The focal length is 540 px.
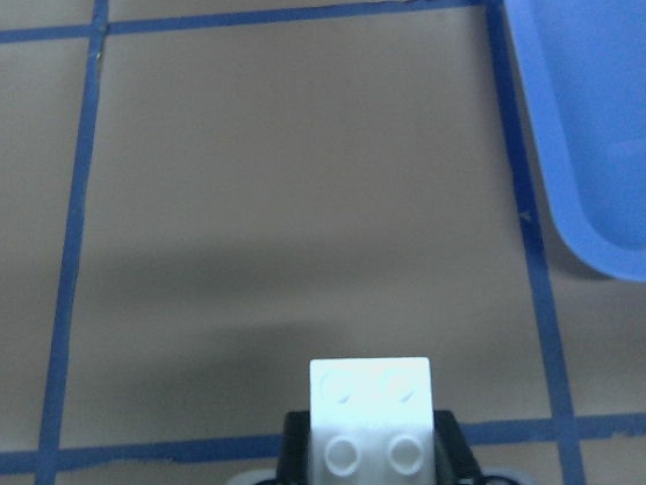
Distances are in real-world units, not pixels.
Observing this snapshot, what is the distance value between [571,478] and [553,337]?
6.2 cm

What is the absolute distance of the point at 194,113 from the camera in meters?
0.311

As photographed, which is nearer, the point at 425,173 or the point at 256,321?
the point at 256,321

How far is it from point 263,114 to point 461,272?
141 millimetres

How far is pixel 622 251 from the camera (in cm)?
23.1

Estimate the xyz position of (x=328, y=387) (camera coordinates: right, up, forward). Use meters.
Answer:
(0.001, -0.038, 0.139)

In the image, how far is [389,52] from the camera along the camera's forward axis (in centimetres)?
31.6

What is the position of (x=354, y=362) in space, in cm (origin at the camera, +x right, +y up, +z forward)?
(0.8, -3.2, 14.1)

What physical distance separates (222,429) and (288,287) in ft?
0.243

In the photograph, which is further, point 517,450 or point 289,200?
point 289,200

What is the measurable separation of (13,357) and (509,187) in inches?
10.50

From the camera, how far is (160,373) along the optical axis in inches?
10.28

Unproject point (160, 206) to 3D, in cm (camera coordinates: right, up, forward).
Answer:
(-8.8, 1.9, 29.2)

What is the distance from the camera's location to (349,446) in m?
0.134

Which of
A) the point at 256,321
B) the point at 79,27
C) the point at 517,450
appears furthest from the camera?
the point at 79,27

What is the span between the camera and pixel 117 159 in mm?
304

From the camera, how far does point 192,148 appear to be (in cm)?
30.3

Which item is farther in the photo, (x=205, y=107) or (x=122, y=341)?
(x=205, y=107)

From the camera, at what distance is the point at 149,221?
0.290m

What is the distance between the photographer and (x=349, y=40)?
321 mm

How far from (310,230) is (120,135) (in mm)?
126

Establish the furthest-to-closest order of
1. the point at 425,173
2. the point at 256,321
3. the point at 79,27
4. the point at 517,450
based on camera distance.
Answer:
the point at 79,27
the point at 425,173
the point at 256,321
the point at 517,450

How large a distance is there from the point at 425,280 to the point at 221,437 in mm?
123
